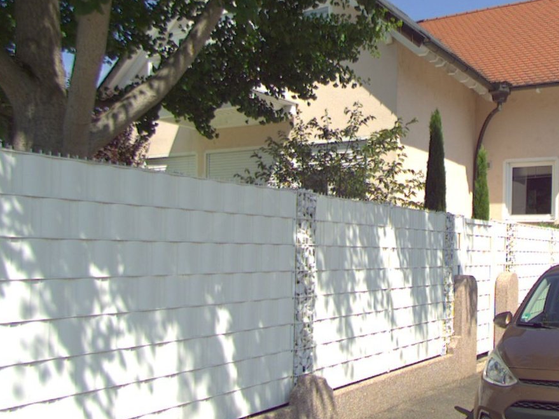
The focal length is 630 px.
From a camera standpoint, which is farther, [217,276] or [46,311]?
[217,276]

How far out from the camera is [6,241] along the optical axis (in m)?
3.27

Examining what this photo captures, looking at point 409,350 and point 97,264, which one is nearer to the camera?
point 97,264

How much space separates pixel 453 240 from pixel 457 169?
6.93 meters

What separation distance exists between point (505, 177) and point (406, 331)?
907 centimetres

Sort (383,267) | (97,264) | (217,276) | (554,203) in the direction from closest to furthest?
1. (97,264)
2. (217,276)
3. (383,267)
4. (554,203)

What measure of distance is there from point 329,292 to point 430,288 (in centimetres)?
199

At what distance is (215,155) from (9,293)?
1146 cm

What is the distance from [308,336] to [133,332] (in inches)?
67.8

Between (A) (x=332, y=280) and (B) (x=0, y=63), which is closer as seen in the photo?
(B) (x=0, y=63)

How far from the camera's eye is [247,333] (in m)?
4.51

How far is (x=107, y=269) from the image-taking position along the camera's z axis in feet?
12.0

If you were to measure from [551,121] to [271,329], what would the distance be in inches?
442

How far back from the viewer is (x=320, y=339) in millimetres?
5232

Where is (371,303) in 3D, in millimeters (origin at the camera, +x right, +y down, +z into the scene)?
(877, 854, 5864)

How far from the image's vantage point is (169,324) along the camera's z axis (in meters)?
3.98

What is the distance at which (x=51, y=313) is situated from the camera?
11.2 feet

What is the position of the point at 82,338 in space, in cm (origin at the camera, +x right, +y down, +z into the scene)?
(-104, 67, 352)

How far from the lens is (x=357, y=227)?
225 inches

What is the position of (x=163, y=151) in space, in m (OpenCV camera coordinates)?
(-2.66, -1.31, 15.61)

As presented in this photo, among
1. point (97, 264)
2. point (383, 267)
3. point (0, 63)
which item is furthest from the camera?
point (383, 267)

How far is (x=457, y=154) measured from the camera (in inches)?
549

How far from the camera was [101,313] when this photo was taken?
365 cm
